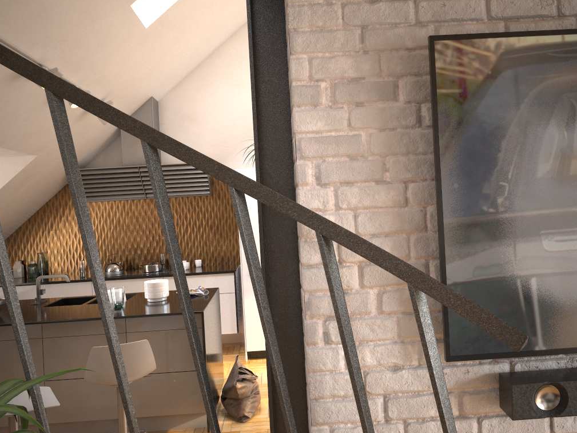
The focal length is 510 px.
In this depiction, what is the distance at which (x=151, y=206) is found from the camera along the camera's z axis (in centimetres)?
604

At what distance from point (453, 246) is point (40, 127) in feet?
13.3

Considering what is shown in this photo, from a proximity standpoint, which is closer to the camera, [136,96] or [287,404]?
[287,404]

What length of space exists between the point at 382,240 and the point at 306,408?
570 mm

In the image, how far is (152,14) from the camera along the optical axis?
4272 millimetres

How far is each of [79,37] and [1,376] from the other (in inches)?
98.9

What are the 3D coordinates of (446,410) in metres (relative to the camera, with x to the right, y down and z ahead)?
(0.36, 0.44, 1.18)

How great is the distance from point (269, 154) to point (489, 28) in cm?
71

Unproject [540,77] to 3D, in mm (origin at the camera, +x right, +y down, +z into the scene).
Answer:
(648, -357, 1289)

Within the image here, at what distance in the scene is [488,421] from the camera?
1393mm

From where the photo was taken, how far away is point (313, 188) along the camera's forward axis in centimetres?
137

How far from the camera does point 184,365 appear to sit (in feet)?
12.3

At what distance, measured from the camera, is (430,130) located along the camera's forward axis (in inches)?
54.1

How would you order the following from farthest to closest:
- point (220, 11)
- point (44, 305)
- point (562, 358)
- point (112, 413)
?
point (220, 11) → point (44, 305) → point (112, 413) → point (562, 358)

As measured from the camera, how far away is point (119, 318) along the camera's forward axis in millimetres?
3384

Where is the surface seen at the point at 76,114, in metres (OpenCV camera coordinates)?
(-1.96, -0.94, 4.65)

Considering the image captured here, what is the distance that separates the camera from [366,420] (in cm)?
126

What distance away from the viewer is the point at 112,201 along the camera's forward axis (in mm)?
6022

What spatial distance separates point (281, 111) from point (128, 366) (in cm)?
200

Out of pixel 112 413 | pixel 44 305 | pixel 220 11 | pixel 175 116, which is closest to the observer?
pixel 112 413

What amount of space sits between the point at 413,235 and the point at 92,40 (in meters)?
3.33

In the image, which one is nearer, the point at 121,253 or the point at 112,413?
the point at 112,413

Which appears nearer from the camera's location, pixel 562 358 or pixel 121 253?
pixel 562 358
